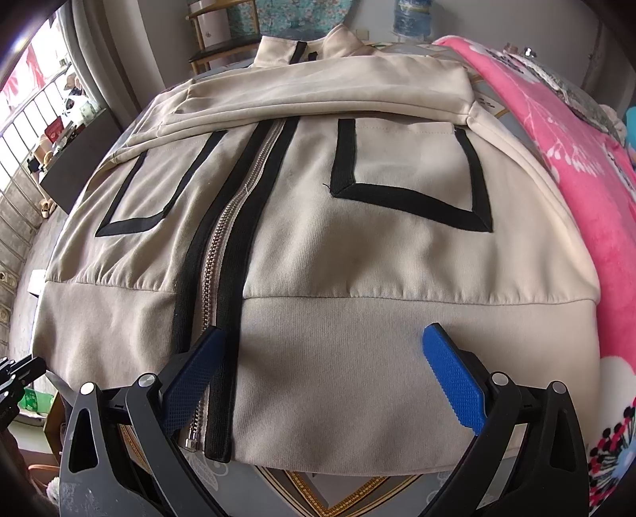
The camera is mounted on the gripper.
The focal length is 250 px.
In the actual world, the spot at pixel x=468, y=442 is how far from the spot at pixel x=454, y=296? Use cm. Number only.
Answer: 8
Where in the image do you see the jacket, and how far from the camera (in cm)? If something is missing from the image, reply NOT_FOUND.
Answer: x=357, y=258, 13 cm
Estimate how far from the lens the spot at pixel x=125, y=351 is. Use cm. Number only.
Answer: 11
Tell me the depth offset from the zipper at x=210, y=278 to the spot at pixel x=245, y=63. Use cm. Number only. If something is missing from the image, reply NOT_FOUND.
Answer: 25
